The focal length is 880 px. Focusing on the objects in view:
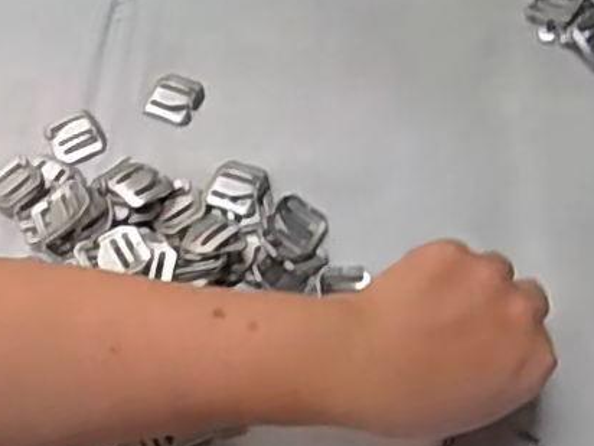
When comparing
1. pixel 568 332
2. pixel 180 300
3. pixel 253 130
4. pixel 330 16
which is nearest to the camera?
pixel 180 300

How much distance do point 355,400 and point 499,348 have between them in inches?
2.55

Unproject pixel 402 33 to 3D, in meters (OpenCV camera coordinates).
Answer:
(0.068, -0.123, 0.580)

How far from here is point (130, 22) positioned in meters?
0.57

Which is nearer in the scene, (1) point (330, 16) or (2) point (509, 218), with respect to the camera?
(2) point (509, 218)

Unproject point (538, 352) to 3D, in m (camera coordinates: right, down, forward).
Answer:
(0.099, 0.053, 0.378)

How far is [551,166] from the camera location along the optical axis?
52.4 cm

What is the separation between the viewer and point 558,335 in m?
0.46

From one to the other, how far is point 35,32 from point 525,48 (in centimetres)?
31.8

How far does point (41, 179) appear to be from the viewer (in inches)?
19.34

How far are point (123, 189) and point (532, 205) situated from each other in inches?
9.00

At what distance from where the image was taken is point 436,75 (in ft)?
1.84

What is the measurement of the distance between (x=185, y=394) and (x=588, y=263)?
0.25m

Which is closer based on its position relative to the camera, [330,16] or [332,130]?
[332,130]

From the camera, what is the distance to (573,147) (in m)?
0.53

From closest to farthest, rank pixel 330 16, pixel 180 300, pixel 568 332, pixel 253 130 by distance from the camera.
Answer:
pixel 180 300 → pixel 568 332 → pixel 253 130 → pixel 330 16

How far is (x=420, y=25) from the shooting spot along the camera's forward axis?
1.925ft

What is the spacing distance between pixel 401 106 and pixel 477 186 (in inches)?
2.79

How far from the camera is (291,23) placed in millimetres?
580

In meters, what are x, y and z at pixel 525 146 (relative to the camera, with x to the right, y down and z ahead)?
(0.133, -0.045, 0.531)

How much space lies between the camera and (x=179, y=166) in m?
0.51

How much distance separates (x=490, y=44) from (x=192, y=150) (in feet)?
0.69

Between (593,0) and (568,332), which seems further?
(593,0)
